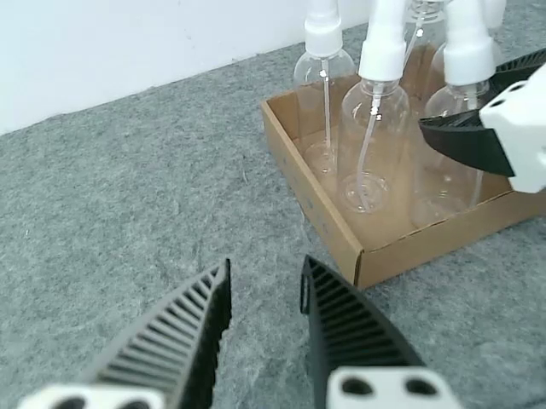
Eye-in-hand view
viewer distance to the box wall seen at (409, 247):
243 millimeters.
depth of the surface at (445, 132):
208 millimeters.
the surface at (403, 210) observed depth:
304 millimeters.
the surface at (283, 310) camera distance:
264 millimeters.
